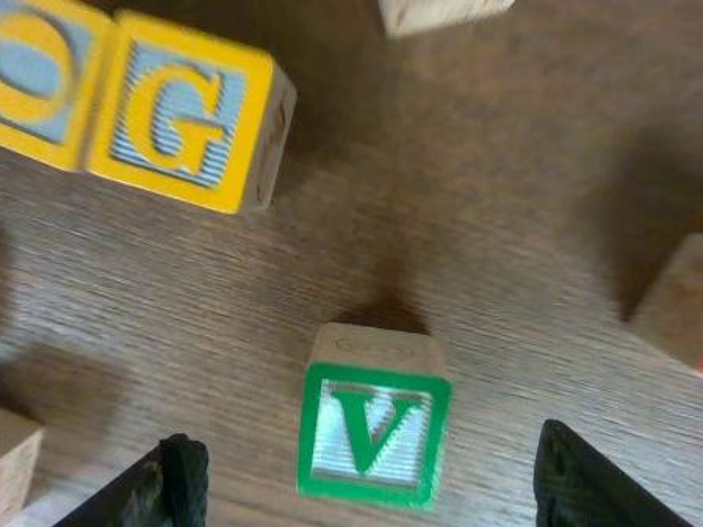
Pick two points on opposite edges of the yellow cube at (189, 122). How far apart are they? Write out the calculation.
Real size ≈ 3.2 cm
Opposite edges: (169, 195), (214, 37)
Size in pixels = √((214 − 169)² + (195 − 37)²) = 164 px
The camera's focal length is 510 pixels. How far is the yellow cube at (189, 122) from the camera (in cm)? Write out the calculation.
Distance = focal length × real size / size in pixels = 510 × 3.2 / 164 = 10.0 cm
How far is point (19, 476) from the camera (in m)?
0.14
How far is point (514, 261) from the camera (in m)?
0.14
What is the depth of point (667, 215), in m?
0.13
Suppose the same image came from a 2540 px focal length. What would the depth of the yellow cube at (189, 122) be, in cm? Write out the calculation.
Distance = focal length × real size / size in pixels = 2540 × 3.2 / 164 = 49.6 cm
